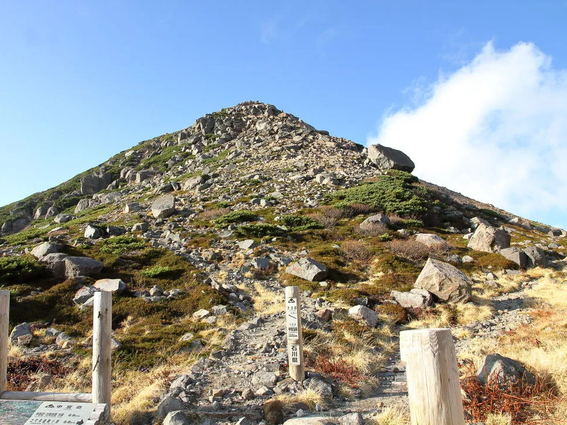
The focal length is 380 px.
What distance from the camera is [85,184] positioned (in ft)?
181

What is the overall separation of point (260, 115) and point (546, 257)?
51.8 m

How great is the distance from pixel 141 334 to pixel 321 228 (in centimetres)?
1496

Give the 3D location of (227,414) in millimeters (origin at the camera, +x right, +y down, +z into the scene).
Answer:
(-986, 3523, 6510)

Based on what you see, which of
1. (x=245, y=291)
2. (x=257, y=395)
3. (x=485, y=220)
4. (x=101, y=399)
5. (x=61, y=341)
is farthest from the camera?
(x=485, y=220)

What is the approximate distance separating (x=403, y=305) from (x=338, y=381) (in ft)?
21.0

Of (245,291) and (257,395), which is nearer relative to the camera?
(257,395)

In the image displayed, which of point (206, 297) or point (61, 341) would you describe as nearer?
point (61, 341)

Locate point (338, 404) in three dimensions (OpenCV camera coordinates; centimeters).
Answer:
(102, 355, 700)

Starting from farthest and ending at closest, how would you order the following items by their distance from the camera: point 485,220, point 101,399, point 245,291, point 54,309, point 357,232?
point 485,220 > point 357,232 > point 245,291 > point 54,309 > point 101,399

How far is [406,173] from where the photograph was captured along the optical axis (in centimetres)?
3717

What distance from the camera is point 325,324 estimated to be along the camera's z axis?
11.5 metres

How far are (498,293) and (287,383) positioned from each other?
1110cm

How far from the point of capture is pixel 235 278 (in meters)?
16.4

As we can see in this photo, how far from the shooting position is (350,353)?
9612mm

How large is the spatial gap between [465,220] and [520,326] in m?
19.6

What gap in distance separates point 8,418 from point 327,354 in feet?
21.7

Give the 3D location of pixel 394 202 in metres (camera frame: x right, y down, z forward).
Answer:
(8.23, -0.77, 28.34)

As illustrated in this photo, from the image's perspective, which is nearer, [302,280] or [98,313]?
[98,313]

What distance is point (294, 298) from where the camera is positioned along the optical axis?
837 cm

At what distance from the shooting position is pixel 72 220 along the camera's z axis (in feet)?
118

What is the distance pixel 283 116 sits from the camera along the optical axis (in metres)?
59.5

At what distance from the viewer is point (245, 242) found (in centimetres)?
2058
